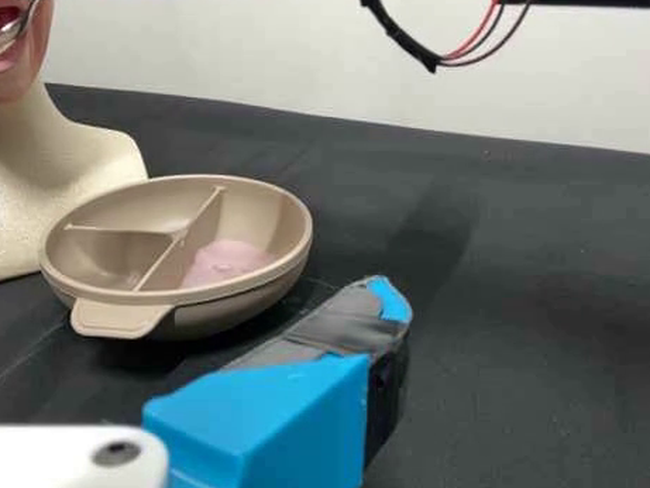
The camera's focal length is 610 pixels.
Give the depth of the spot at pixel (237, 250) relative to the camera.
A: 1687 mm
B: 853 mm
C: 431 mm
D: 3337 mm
C
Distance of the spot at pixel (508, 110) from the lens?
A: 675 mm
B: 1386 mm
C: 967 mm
A
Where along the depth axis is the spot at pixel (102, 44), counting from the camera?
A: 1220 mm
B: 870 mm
B
